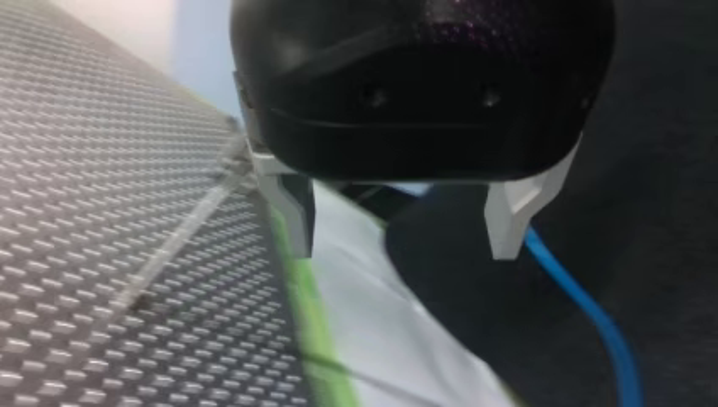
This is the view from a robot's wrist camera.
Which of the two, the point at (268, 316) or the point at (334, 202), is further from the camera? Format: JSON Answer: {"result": "point at (334, 202)"}
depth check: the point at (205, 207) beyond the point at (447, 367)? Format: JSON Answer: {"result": false}
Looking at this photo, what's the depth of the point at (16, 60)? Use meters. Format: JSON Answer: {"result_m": 0.453}
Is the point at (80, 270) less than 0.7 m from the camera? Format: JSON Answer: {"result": true}
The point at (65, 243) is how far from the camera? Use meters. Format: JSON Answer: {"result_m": 0.328}
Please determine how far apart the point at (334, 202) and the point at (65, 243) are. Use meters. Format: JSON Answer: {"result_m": 0.530}
